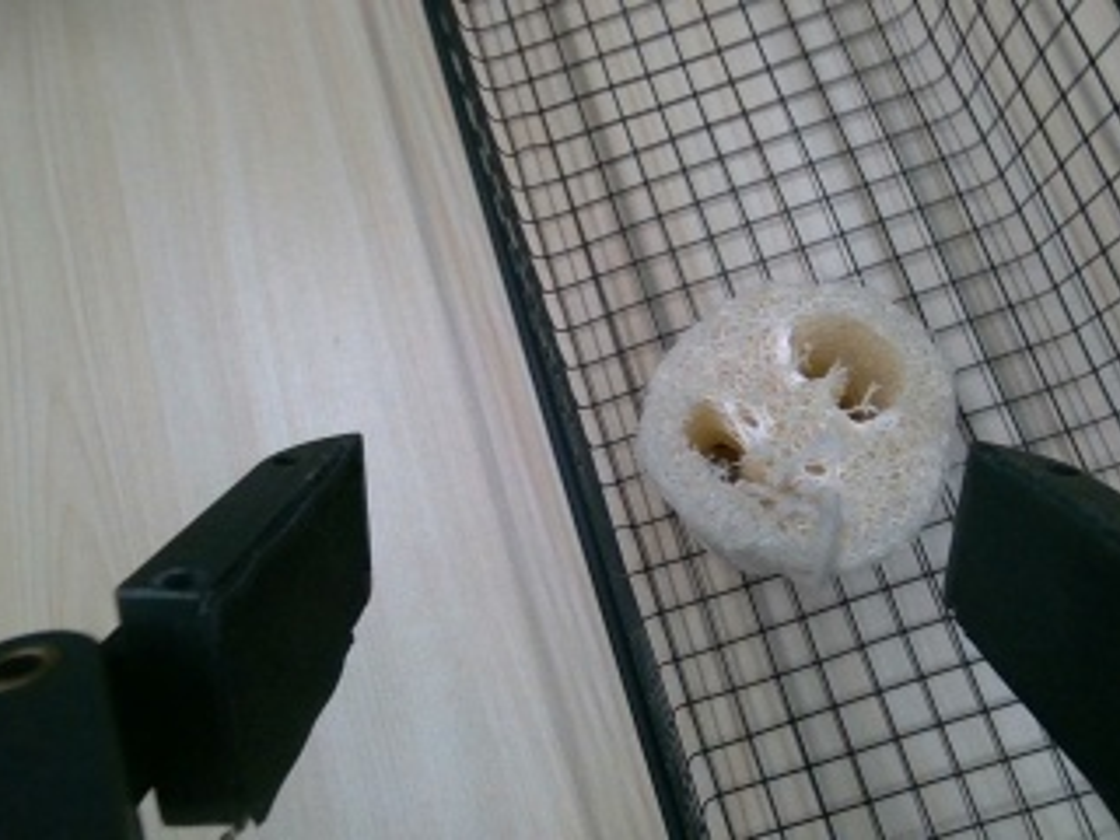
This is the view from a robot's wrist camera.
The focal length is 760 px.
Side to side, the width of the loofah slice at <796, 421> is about 2.4 inches.
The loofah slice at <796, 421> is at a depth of 5.9 inches.
